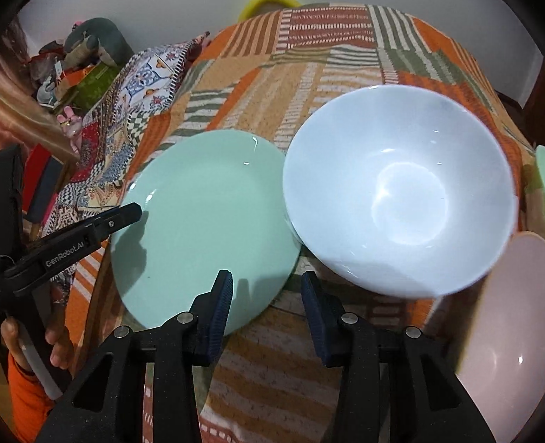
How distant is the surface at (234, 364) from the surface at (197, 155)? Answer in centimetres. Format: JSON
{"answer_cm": 17.8}

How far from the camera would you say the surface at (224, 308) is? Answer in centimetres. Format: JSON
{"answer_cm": 9.3}

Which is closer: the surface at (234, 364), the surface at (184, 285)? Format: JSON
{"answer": "surface at (234, 364)"}

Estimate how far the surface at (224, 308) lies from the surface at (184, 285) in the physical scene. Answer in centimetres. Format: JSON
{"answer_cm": 7.5}

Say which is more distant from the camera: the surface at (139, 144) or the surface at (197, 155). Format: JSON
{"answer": "surface at (139, 144)"}

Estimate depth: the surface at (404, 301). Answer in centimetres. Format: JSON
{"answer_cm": 9.8}

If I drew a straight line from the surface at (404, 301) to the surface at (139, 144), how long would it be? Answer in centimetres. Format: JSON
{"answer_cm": 47.0}

